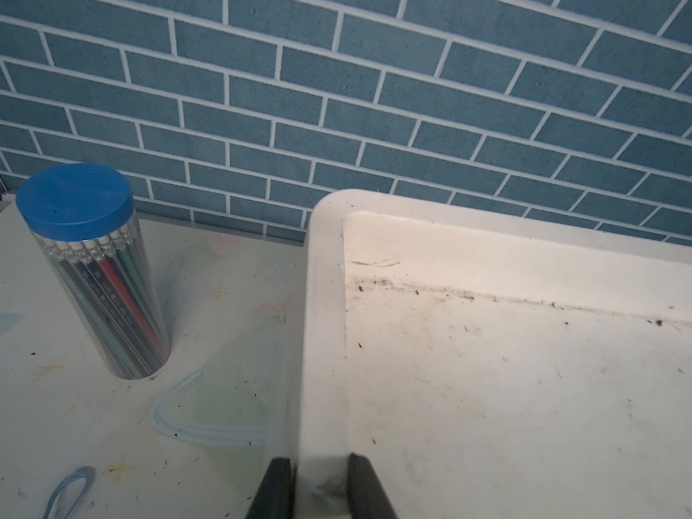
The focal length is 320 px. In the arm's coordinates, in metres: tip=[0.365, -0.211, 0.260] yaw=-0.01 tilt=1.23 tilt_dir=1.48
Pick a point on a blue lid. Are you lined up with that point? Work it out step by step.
Blue lid: at (76, 202)
Where the gripper would land if lowered straight down: (318, 461)
Offset right in the image ≈ -0.154 m
Offset up in the image ≈ 0.156 m
Image right, in the arm's axes = (cos(yaw), sin(yaw)) = (cos(-0.01), sin(-0.01)) = (1.000, -0.010)
Image up, in the arm's axes = (-sin(yaw), cos(yaw)) = (0.010, 1.000)
Move = offset right * image right + offset up * image up = -0.154 * (1.000, -0.010) + 0.156 * (0.010, 1.000) = (-0.152, 0.158) m
New position = tip + move = (0.365, -0.211) + (-0.152, 0.158) = (0.213, -0.053) m
Distance to move = sqrt((-0.152)^2 + 0.158^2) = 0.219 m
Lined up (within 0.02 m)? 0.219 >= 0.02, so no
